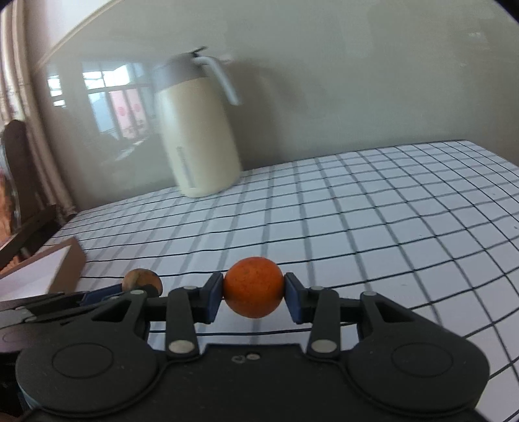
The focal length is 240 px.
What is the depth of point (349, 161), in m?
0.44
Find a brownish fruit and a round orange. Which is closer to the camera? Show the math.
Brownish fruit: pixel (138, 277), depth: about 17.7 cm
Round orange: pixel (253, 283), depth: about 12.7 cm
Depths: 12.7 < 17.7
Closer to the camera: round orange
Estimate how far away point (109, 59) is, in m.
0.44
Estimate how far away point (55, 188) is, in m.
0.59
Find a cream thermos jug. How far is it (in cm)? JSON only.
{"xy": [197, 135], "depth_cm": 39.4}
